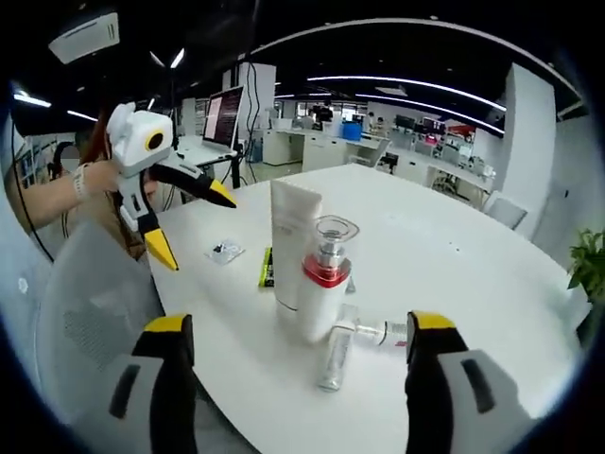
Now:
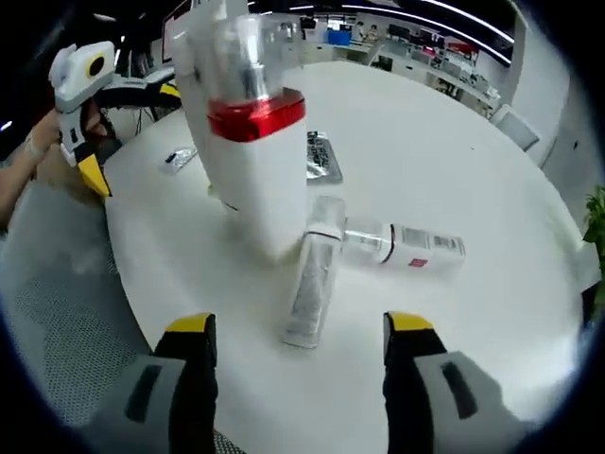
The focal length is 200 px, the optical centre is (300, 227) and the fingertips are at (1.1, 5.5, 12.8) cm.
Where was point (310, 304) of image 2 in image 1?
[337, 365]
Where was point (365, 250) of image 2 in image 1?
[368, 337]
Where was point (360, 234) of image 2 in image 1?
[366, 327]
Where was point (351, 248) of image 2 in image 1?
[360, 336]
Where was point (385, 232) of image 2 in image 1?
[381, 326]
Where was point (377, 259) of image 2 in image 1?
[376, 342]
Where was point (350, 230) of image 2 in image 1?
[360, 325]
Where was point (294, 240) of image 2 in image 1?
[328, 330]
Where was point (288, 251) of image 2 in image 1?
[322, 336]
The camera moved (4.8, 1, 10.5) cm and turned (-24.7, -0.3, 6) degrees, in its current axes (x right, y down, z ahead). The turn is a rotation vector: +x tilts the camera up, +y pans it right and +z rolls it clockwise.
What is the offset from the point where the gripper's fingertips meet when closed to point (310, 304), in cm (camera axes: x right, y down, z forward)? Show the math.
Match in image 1: (337, 365)
Lens distortion: too large to triangulate
Depth by eye ≈ 12.2 cm
Right of the camera ≈ 0.6 cm
Down from the camera ≈ 5.0 cm
Offset = (right, down, depth) - fingertips = (0.6, 5.0, 12.2) - (1.1, 5.5, 12.8) = (-0.5, -0.5, -0.6) cm
Between the fingers? yes
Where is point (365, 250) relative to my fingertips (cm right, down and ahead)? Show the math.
Match in image 1: (368, 337)
Lens distortion: too large to triangulate
Depth by eye ≈ 15.8 cm
Right of the camera ≈ 5.3 cm
Down from the camera ≈ 1.9 cm
Offset = (right, down, depth) - fingertips = (5.3, 1.9, 15.8) - (1.1, 5.5, 12.8) = (4.2, -3.6, 3.0) cm
Between the fingers? no
